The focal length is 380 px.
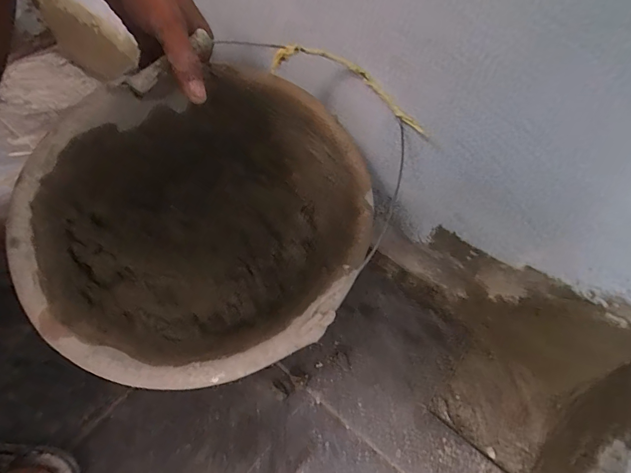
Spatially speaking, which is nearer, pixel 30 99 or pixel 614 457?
pixel 614 457

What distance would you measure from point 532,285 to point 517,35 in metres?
0.253

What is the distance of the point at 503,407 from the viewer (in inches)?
17.99

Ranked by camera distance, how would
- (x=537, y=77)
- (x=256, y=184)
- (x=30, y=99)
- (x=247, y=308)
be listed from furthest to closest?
(x=30, y=99)
(x=256, y=184)
(x=247, y=308)
(x=537, y=77)

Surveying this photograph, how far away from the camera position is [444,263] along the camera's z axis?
1.523 ft

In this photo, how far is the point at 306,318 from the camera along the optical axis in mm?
302

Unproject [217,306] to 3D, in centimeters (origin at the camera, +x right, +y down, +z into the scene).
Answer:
(-9.9, 7.0, 37.6)

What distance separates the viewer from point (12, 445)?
36.9 centimetres

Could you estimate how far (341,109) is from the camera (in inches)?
16.13

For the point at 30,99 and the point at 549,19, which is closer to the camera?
the point at 549,19

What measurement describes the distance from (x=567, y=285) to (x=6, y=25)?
0.546m

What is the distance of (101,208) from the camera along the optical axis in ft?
1.134

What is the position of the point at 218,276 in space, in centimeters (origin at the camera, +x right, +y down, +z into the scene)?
(-10.3, 4.3, 39.5)

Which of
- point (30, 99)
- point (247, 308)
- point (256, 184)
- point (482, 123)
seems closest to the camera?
point (482, 123)

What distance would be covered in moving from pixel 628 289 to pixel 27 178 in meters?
0.498

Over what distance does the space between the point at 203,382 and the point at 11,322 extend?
1.037 ft

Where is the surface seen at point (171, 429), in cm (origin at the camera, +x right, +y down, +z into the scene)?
(-15.6, 20.8, 40.2)

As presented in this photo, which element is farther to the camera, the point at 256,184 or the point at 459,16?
the point at 256,184

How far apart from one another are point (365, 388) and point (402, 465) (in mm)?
84

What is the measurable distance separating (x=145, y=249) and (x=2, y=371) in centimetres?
22.9

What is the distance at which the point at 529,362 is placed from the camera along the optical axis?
1.532 feet

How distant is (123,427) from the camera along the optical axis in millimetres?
401

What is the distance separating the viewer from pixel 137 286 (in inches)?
14.00
